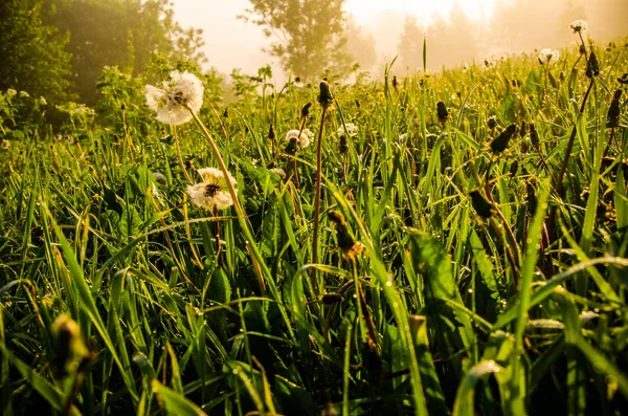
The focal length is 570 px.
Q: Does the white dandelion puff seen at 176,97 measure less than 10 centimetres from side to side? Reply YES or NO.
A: YES.
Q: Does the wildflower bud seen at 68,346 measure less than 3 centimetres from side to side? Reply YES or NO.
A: YES.
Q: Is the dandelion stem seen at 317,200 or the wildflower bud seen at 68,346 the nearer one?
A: wildflower bud
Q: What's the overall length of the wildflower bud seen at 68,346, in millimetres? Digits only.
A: 25
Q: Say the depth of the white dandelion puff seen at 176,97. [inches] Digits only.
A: 18.5
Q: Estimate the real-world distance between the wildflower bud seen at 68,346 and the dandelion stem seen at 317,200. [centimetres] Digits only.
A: 22.7
